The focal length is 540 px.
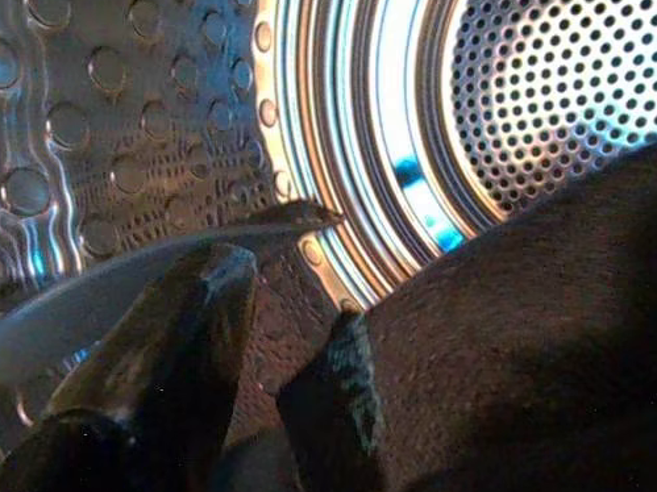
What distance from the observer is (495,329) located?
0.277 feet

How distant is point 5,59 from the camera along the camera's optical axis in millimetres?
253

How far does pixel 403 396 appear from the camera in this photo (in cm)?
9.0

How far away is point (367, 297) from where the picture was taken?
48.9cm

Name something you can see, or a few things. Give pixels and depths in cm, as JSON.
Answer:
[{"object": "washer drum", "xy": [131, 84], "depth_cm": 32.7}, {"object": "dark brown garment", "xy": [590, 336], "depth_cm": 7.7}]

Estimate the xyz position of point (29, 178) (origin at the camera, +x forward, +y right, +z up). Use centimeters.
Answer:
(26.9, -14.7, 3.3)

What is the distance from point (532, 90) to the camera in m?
0.446

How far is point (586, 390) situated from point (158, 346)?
59 millimetres

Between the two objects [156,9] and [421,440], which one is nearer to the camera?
[421,440]

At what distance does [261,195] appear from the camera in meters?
0.464

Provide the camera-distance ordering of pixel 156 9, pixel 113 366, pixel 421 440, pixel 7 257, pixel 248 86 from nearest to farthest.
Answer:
pixel 113 366 < pixel 421 440 < pixel 7 257 < pixel 156 9 < pixel 248 86

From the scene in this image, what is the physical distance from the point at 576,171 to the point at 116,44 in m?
0.362

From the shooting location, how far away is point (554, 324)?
0.080m

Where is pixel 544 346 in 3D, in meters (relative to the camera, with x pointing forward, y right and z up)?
(0.080, 0.033, -0.015)

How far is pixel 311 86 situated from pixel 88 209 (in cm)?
24.1

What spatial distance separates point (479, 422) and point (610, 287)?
0.028m

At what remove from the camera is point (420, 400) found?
0.088m

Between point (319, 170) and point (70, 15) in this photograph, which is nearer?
point (70, 15)
